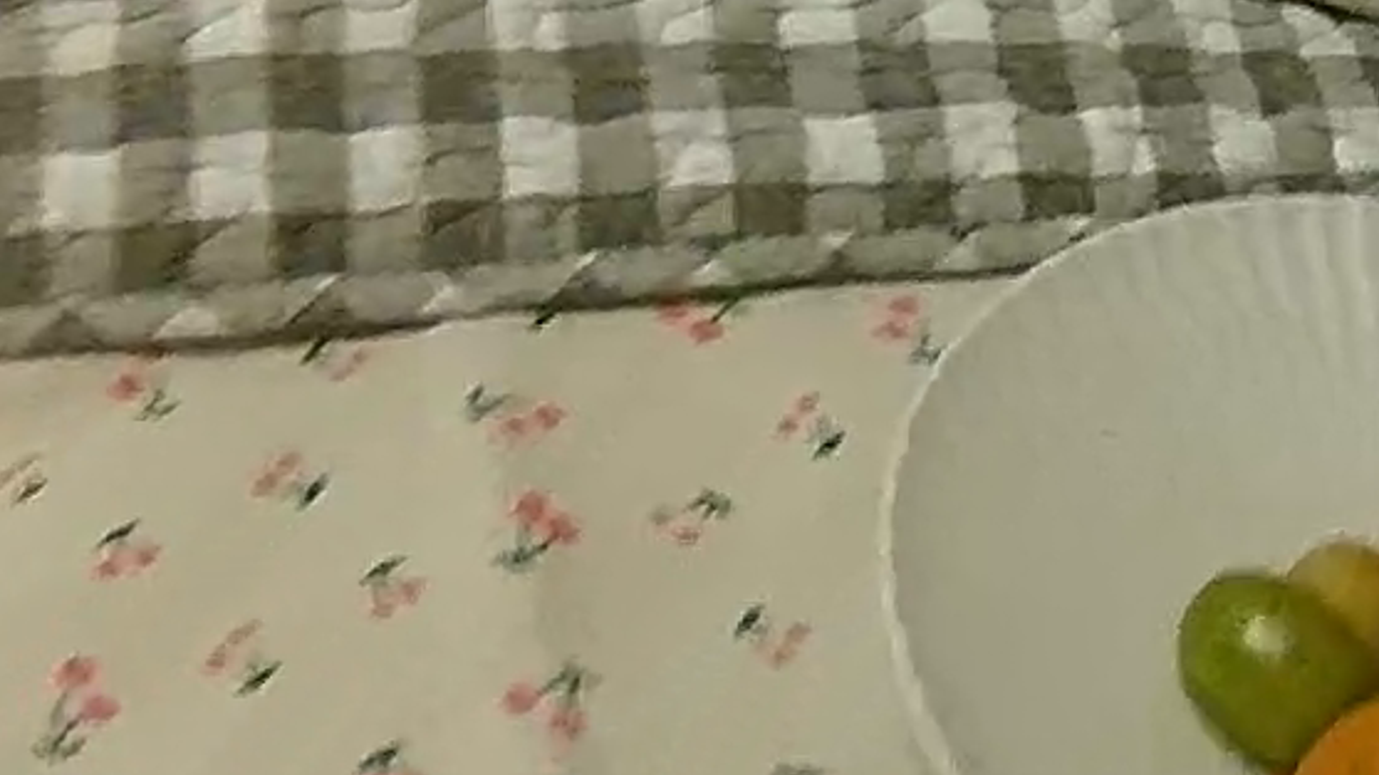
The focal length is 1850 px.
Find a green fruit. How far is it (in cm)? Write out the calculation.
Position in the image: (1263, 652)
Endpoints: (1203, 717), (1327, 607)
Apparent span = sqrt((1327 - 1203)**2 + (717 - 607)**2) = 166 px
Actual span ~ 2.6 cm
Depth = focal length * actual span / apparent span = 1850 * 2.6 / 166 = 29.0 cm
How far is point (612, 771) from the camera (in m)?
0.287
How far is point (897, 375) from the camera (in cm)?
35.8
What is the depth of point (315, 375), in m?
0.342
